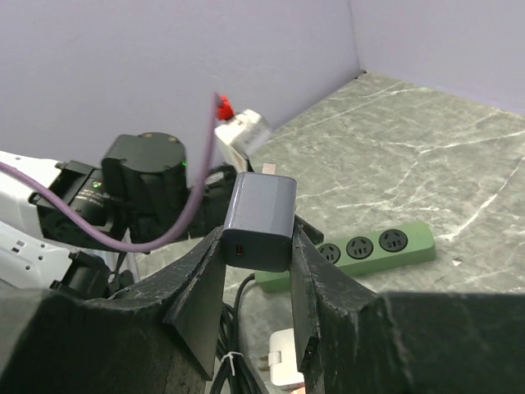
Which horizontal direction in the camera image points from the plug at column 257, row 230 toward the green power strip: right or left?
right
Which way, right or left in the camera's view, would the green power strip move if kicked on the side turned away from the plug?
left
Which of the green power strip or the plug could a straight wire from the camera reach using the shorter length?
the plug
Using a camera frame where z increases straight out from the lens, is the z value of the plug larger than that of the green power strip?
no
